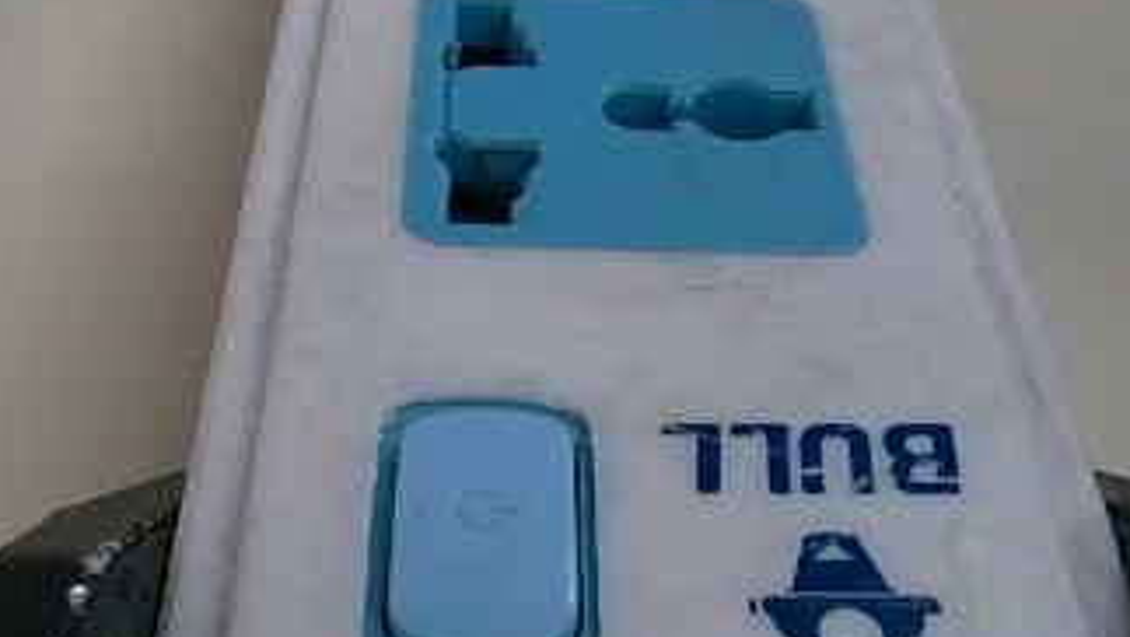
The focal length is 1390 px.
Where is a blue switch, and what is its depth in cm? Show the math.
Pixel: (484, 512)
Edge pixels: (386, 537), (582, 537)
Size in the image = 582 - 386 = 196 px
Physical size: about 1.1 cm
Distance = focal length * physical size / size in the image = 1390 * 1.1 / 196 = 7.8 cm
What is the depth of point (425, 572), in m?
0.076
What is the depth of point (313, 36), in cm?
11.2
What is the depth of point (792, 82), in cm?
10.9
